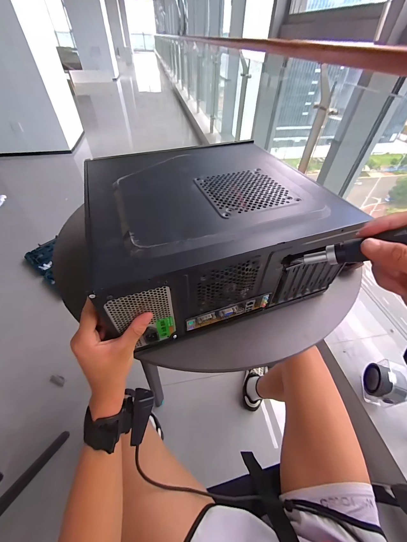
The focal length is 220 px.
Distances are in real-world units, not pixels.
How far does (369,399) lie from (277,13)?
7.637 feet

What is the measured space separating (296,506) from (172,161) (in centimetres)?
69.9

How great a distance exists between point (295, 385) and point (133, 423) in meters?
0.383

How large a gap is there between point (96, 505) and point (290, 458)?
38.4 centimetres

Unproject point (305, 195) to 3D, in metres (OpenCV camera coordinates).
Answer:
(0.168, -0.125, 0.358)

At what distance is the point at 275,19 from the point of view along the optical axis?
4.892 feet

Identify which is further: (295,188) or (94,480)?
(295,188)

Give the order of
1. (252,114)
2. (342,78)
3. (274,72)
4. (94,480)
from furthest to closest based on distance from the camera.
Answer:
(252,114) → (274,72) → (342,78) → (94,480)

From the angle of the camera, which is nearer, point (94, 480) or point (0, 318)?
point (94, 480)

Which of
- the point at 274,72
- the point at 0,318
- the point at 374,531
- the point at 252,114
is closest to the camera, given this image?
the point at 374,531

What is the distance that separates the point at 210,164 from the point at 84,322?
0.398 m

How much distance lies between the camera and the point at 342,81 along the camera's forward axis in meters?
0.925

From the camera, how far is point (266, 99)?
69.76 inches

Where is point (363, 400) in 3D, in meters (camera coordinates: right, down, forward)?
(0.608, 0.492, 0.823)

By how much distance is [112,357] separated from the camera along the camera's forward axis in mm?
289

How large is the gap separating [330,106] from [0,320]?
87.52 inches

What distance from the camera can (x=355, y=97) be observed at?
3.277ft

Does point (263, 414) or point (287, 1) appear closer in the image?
point (263, 414)

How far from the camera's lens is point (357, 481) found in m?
0.395

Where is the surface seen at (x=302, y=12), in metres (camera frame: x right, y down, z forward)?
(0.672, -1.759, 1.476)

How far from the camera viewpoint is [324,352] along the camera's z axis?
96.1cm

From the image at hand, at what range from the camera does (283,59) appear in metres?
1.556

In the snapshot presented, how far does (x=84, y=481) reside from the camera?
278 mm
